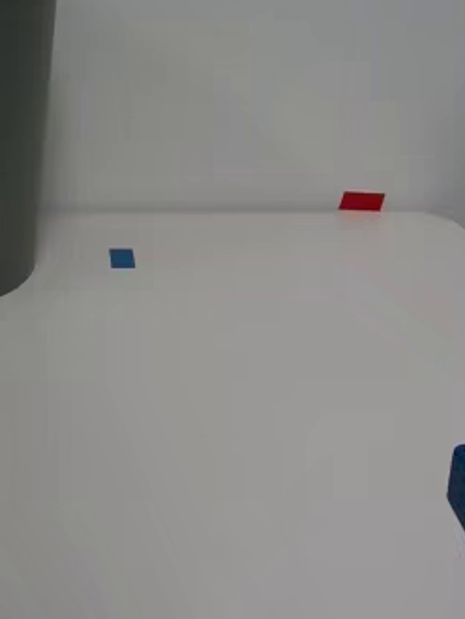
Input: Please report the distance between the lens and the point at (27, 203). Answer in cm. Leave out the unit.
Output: 49.6
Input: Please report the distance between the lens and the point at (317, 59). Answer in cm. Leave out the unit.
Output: 64.2
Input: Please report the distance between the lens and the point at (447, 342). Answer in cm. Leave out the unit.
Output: 50.4
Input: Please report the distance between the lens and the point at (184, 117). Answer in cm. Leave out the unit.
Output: 64.3
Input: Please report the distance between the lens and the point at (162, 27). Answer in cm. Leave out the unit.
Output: 59.9
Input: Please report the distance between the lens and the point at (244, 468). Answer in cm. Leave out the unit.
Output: 36.6
